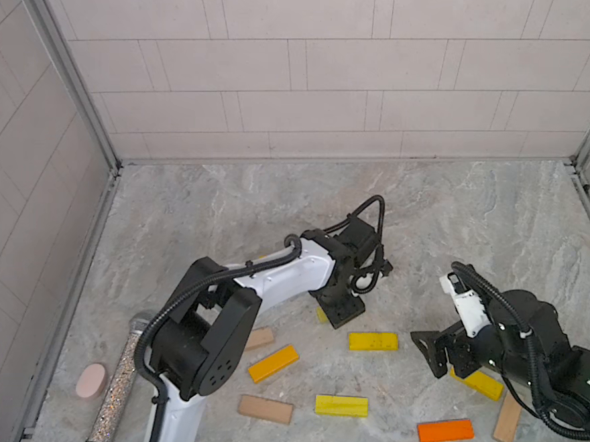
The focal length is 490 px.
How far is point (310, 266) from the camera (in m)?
0.654
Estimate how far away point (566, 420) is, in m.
0.545
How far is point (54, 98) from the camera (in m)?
1.040
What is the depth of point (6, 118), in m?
0.884
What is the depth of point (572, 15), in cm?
98.0
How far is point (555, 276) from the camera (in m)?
1.021
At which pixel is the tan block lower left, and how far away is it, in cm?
(266, 410), 84.1 cm
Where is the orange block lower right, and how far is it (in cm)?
(460, 429), 83.9 cm
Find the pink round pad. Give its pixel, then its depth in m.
(90, 382), 0.859 m
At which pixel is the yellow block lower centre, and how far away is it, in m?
(338, 406), 0.847 m
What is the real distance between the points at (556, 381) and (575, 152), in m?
0.846
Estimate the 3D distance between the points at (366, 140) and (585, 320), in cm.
61.6
